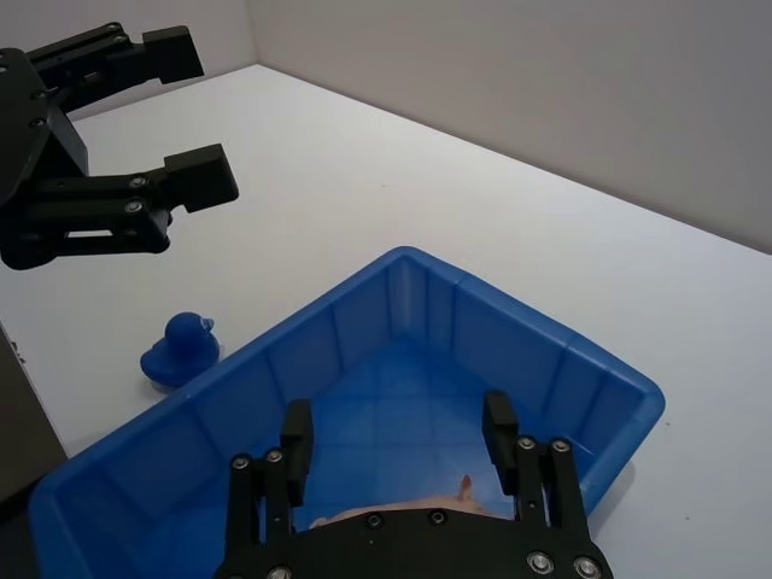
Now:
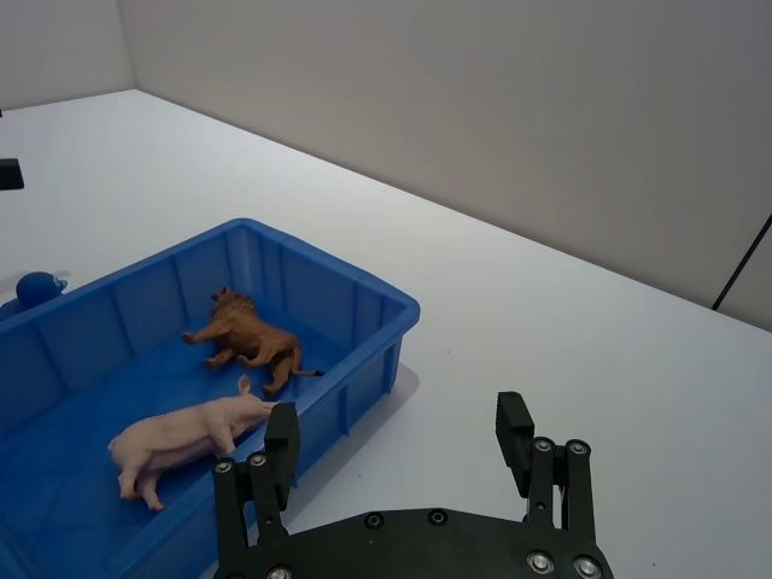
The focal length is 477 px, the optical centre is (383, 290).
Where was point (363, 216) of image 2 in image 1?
[528, 217]
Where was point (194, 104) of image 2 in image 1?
[322, 81]
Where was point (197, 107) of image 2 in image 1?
[324, 84]
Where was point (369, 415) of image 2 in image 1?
hidden
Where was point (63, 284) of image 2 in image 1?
[209, 323]
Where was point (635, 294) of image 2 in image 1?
out of view
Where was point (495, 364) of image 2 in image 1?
[741, 448]
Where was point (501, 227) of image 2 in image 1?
[709, 228]
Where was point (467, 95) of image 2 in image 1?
[680, 58]
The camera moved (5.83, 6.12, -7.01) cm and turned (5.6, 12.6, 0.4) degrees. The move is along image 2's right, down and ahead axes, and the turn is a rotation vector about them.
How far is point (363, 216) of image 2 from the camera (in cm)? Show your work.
In image 1: (528, 217)
Lens distortion: small
Without the rotation = (528, 217) rotated by (-5.6, -12.6, -0.4) degrees = (418, 266)
Parallax in x = 418 - 363 = 55 px
Pixels from centre = 418 - 383 = 35 px
Depth = (focal length · move right - pixels from centre · move ahead) / parallax = (477 · 5.83 - 35 · (-7.01)) / 55 = (2780.91 - (-245.35)) / 55 = 3026.26 / 55 = 55.0 cm
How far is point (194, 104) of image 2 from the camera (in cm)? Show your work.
In image 1: (322, 81)
Lens distortion: small
Without the rotation = (322, 81) rotated by (-5.6, -12.6, -0.4) degrees = (214, 126)
Parallax in y = 126 - 104 = 22 px
Pixels from centre = 126 - 290 = -164 px
Depth = (focal length · move down - pixels from centre · move ahead) / parallax = (477 · 6.12 - (-164) · (-7.01)) / 22 = (2919.24 - 1149.64) / 22 = 1769.6 / 22 = 80.4 cm
